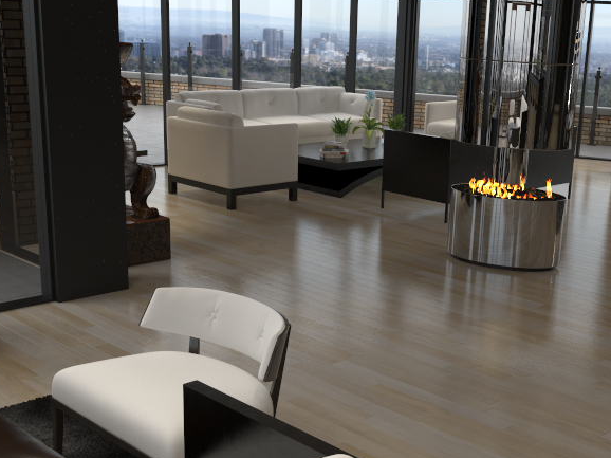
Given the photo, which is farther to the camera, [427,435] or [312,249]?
[312,249]

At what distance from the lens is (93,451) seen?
12.6 ft

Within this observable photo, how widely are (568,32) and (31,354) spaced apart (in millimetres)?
4048

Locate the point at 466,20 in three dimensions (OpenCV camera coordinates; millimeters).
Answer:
(1153, -1479, 6704)

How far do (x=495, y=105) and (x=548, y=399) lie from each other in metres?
2.74

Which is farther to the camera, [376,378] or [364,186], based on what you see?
[364,186]

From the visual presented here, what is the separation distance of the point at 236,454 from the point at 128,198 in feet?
22.3

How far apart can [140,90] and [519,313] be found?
2.96 m

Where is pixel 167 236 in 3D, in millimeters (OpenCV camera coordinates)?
(-987, 59, 6831)

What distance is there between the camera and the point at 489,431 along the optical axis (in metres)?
4.07

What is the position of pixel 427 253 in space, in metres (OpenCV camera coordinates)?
(0.95, 0.19, 7.22)

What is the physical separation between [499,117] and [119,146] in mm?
2611

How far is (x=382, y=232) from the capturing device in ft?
25.9

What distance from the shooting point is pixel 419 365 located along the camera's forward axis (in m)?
4.86

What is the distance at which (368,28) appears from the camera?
12.9 metres

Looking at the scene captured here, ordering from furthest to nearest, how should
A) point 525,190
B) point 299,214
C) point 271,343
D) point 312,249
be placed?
point 299,214 > point 312,249 > point 525,190 > point 271,343

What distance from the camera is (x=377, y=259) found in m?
7.00

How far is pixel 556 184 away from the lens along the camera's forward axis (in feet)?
30.9

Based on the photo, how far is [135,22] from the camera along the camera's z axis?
10488mm

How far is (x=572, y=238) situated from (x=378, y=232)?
5.43 ft

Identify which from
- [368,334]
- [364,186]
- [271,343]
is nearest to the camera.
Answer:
[271,343]

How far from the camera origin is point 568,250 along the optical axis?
7430 mm
